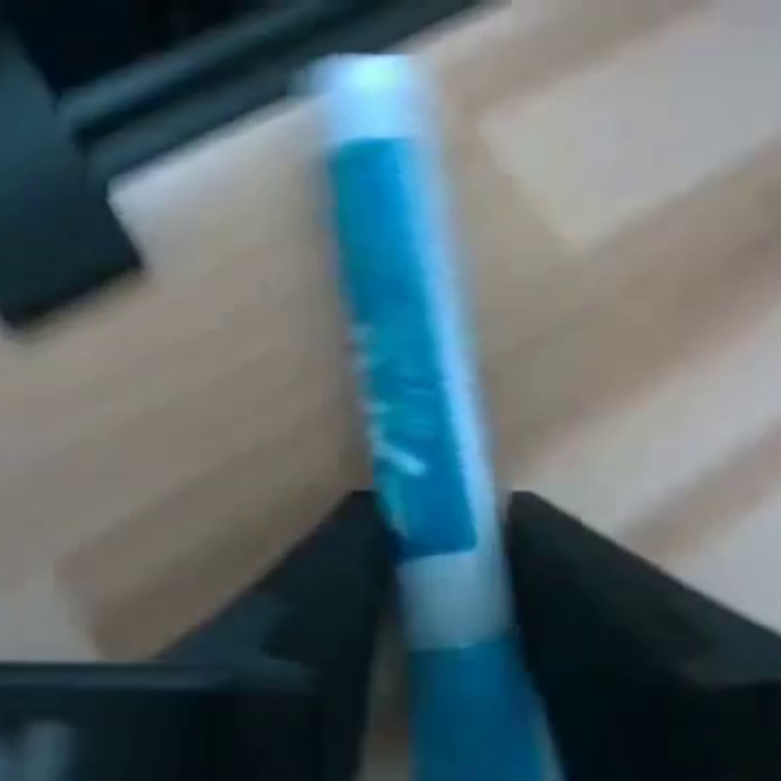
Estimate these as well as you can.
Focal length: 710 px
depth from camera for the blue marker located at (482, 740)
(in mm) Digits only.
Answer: 86
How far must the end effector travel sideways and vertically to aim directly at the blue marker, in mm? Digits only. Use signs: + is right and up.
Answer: [+3, -15]
